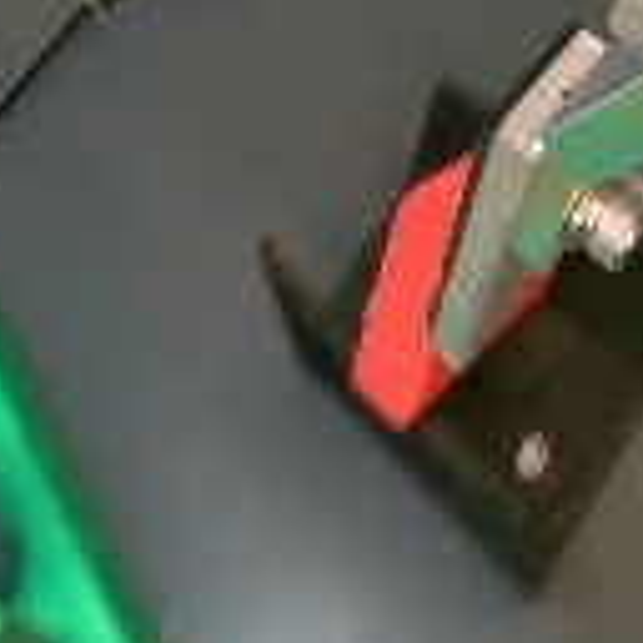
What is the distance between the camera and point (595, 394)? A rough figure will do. 32 centimetres
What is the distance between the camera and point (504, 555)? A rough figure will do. 28 centimetres
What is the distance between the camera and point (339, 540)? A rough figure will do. 32 centimetres
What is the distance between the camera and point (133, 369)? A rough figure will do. 36 centimetres
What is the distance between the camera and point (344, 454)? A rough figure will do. 33 centimetres
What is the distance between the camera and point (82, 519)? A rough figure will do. 32 centimetres
